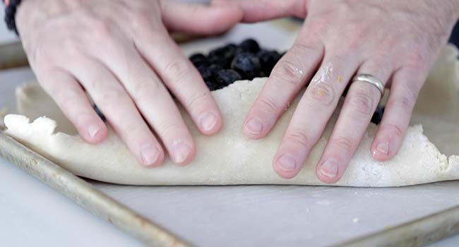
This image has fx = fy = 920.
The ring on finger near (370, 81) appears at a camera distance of 0.59 metres.
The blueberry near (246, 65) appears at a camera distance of 0.63 metres.
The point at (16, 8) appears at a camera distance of 0.69 metres.
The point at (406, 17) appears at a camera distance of 0.64 metres.
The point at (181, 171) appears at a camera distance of 0.56 metres.
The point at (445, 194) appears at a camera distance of 0.56 metres.
